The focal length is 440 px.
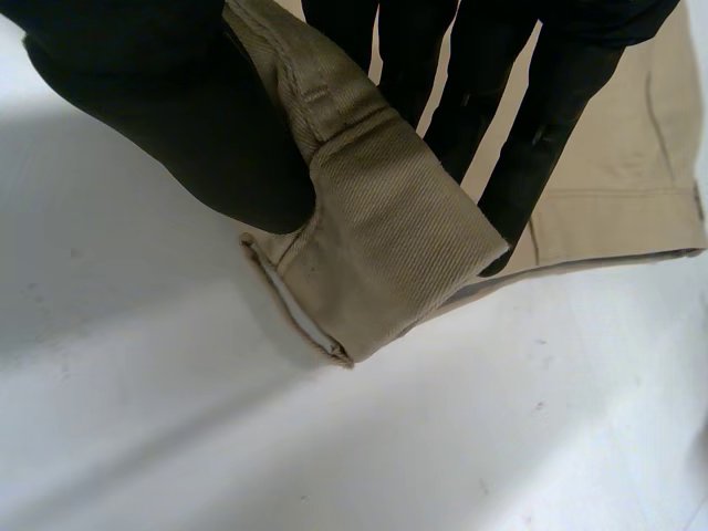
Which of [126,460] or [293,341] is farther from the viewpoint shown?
[293,341]

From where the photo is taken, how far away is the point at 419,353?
0.201m

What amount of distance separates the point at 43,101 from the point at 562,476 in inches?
11.47

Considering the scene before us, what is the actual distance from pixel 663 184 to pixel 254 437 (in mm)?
340

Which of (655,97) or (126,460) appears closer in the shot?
(126,460)

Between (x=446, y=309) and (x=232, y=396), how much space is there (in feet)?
0.355

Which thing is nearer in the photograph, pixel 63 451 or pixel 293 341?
pixel 63 451

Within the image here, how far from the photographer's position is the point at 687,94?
1.206 feet

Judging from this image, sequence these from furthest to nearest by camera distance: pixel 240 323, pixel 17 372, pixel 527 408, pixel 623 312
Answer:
pixel 623 312, pixel 527 408, pixel 240 323, pixel 17 372

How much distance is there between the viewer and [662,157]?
1.064 ft

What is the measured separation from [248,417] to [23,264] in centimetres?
8.9

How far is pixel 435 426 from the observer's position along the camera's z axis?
0.199m

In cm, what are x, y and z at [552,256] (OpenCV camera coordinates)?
(12.1, -0.3, 25.9)

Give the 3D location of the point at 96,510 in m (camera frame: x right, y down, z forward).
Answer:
(-0.079, 0.077, 0.134)

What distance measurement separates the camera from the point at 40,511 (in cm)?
12.8

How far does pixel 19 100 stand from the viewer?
5.55 inches

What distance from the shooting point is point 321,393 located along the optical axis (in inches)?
6.87

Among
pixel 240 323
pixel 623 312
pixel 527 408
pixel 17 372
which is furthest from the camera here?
pixel 623 312

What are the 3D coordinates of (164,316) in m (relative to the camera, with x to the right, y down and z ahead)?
(-0.065, 0.019, 0.151)

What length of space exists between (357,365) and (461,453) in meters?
0.070

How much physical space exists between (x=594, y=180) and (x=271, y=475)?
274 mm

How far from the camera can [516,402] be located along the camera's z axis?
22.6 cm

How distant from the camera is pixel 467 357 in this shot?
0.214 m
